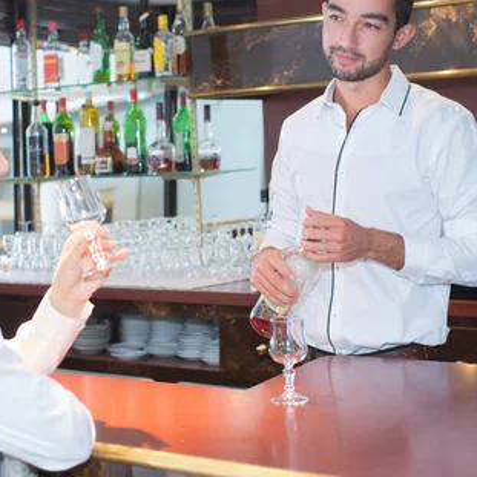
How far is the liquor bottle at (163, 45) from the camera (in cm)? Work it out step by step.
Edges: (161, 14), (163, 76)
Actual size ≈ 31.4 cm
Size in the image = sqrt((163 - 161)^2 + (76 - 14)^2) = 62 px
Focal length ≈ 960 px
Distance = focal length * actual size / size in the image = 960 * 31.4 / 62 = 486.2 cm
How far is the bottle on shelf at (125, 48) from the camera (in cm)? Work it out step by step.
Edges: (122, 5), (124, 81)
Actual size ≈ 38.6 cm
Size in the image = sqrt((124 - 122)^2 + (81 - 5)^2) = 76 px
Distance = focal length * actual size / size in the image = 960 * 38.6 / 76 = 487.6 cm
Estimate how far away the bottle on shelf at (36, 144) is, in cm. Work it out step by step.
Edges: (39, 102), (40, 177)
Actual size ≈ 41.2 cm
Size in the image = sqrt((40 - 39)^2 + (177 - 102)^2) = 75 px
Distance = focal length * actual size / size in the image = 960 * 41.2 / 75 = 527.4 cm
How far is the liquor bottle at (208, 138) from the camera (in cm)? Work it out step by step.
Edges: (209, 103), (208, 171)
Actual size ≈ 34.4 cm
Size in the image = sqrt((209 - 208)^2 + (171 - 103)^2) = 68 px
Distance = focal length * actual size / size in the image = 960 * 34.4 / 68 = 485.6 cm
